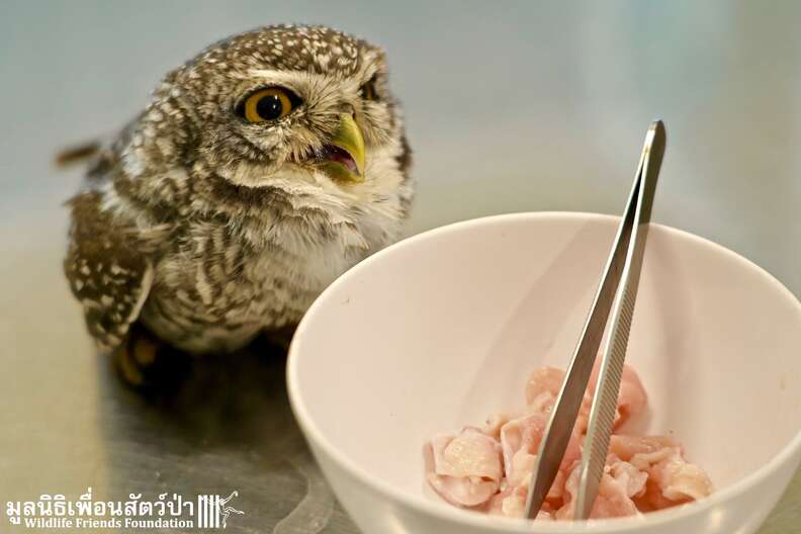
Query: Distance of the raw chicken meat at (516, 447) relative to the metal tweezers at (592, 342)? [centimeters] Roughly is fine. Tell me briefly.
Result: My estimate is 4cm.
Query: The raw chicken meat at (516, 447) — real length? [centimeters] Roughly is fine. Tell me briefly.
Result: Roughly 8cm.
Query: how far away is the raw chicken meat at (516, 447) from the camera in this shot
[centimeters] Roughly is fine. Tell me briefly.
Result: About 39cm.
